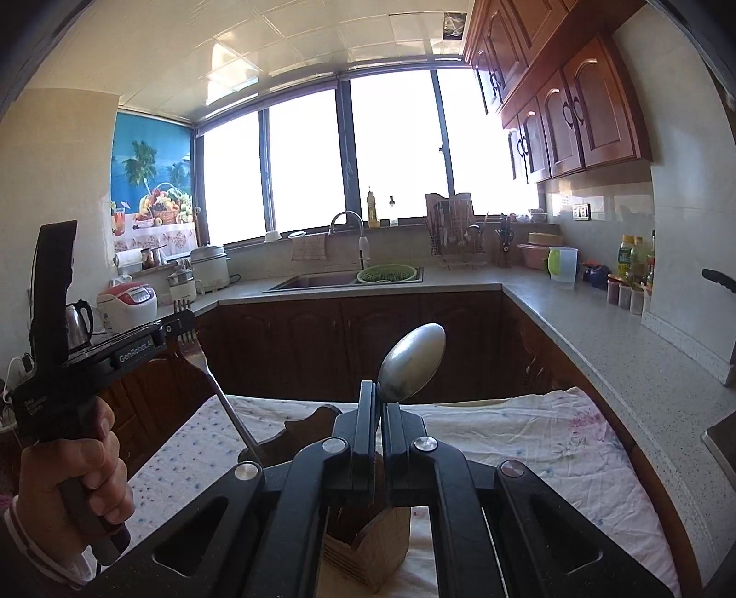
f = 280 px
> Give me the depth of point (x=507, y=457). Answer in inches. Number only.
13.1
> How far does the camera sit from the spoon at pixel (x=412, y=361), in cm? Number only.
10.6
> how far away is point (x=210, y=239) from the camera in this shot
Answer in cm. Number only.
206.8
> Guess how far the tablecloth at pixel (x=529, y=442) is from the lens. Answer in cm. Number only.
34.9
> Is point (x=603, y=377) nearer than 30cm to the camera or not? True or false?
false
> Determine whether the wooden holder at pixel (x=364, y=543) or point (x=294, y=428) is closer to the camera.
wooden holder at pixel (x=364, y=543)
